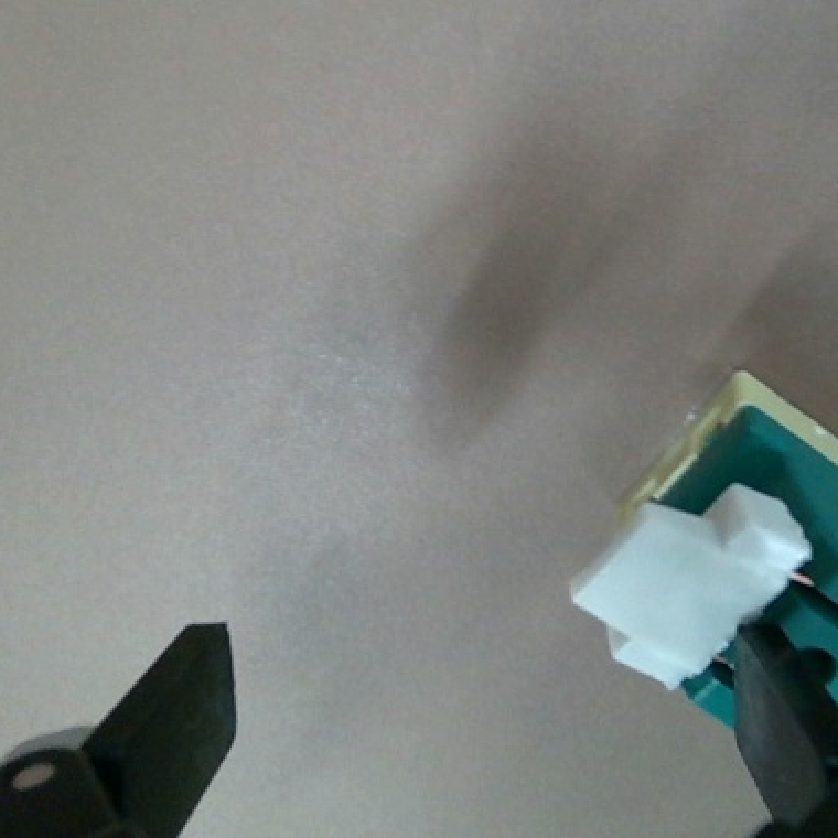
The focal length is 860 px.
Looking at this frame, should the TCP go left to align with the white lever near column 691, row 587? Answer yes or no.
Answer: No.
